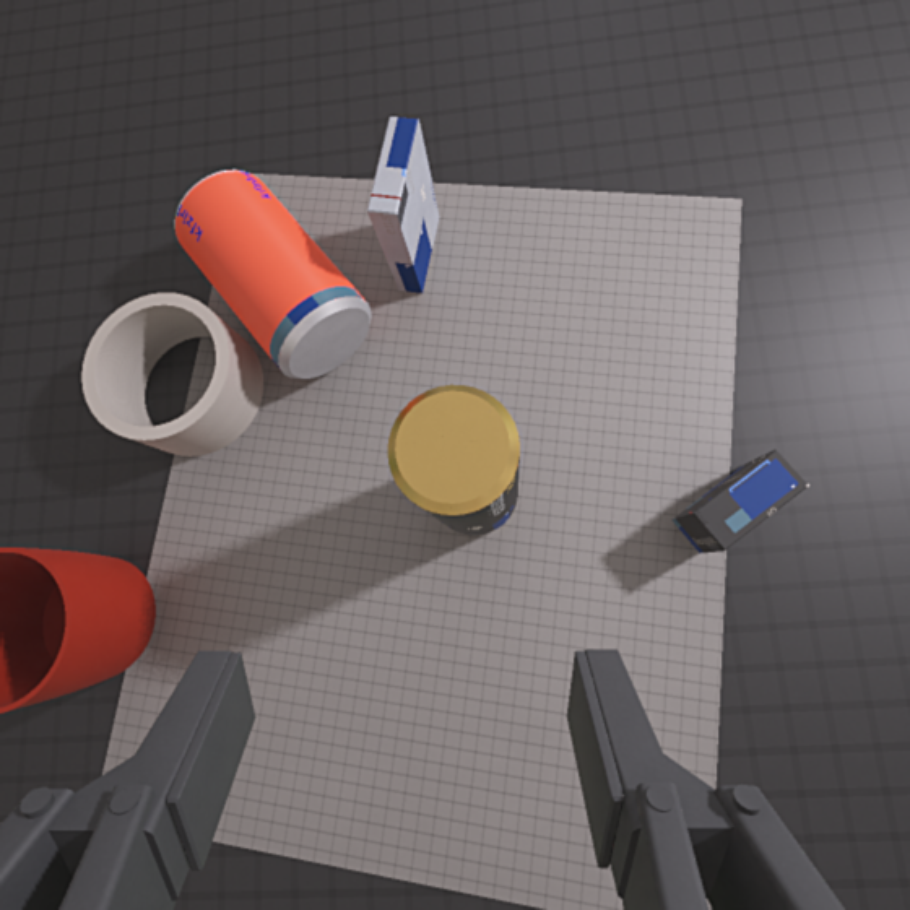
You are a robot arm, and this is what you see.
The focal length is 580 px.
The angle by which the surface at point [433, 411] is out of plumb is 90°.
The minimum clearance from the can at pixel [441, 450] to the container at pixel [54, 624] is 7.2 inches.
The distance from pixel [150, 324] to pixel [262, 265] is 3.8 inches.
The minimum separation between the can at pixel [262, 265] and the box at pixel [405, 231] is 1.0 inches.
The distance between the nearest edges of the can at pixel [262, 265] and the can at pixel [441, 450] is 3.7 inches.
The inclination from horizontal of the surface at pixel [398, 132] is 0°.
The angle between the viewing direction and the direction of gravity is 13°.
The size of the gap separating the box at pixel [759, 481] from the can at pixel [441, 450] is 3.6 inches.
